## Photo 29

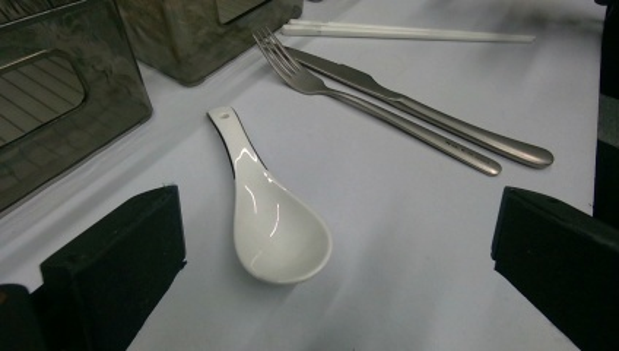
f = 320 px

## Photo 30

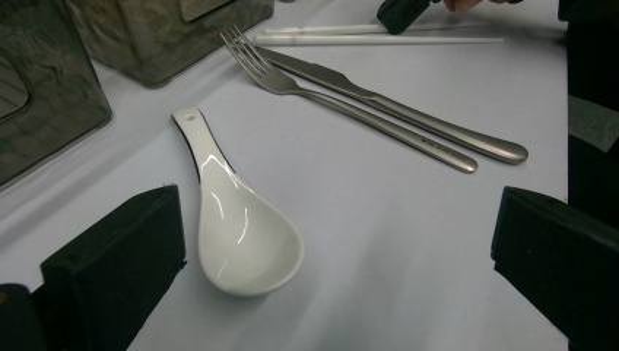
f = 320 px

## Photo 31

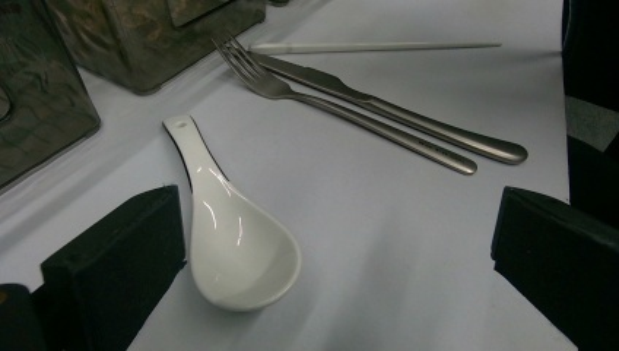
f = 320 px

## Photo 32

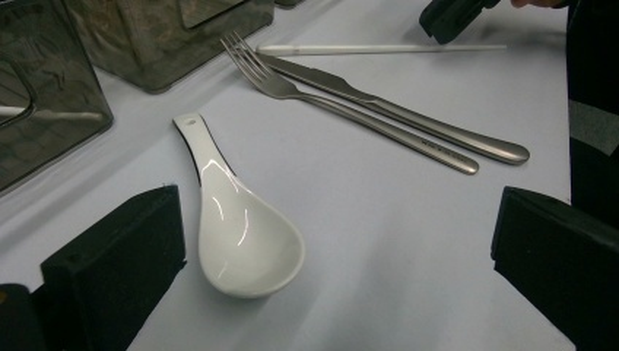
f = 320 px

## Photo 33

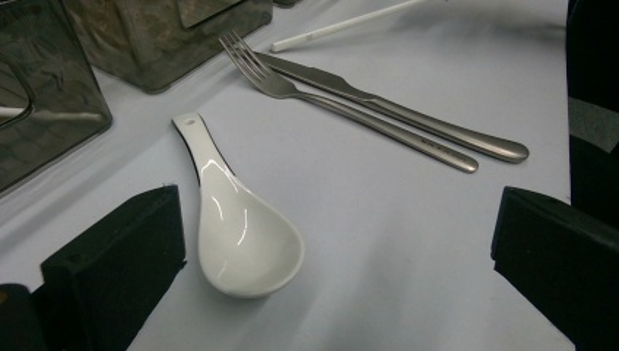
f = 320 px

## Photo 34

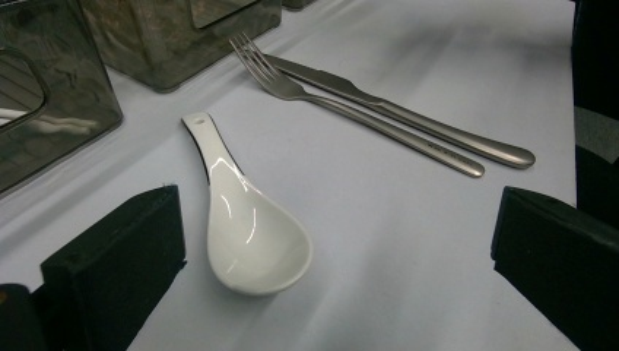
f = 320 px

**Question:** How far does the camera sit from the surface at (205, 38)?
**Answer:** 22.4 centimetres

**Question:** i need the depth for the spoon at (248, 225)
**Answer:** 15.9 centimetres

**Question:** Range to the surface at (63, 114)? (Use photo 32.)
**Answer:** 16.5 centimetres

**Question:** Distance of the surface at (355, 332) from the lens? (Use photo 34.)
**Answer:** 13.3 centimetres

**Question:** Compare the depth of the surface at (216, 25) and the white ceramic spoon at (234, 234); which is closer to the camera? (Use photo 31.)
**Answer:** the white ceramic spoon at (234, 234)

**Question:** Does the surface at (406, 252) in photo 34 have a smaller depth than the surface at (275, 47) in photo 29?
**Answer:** yes

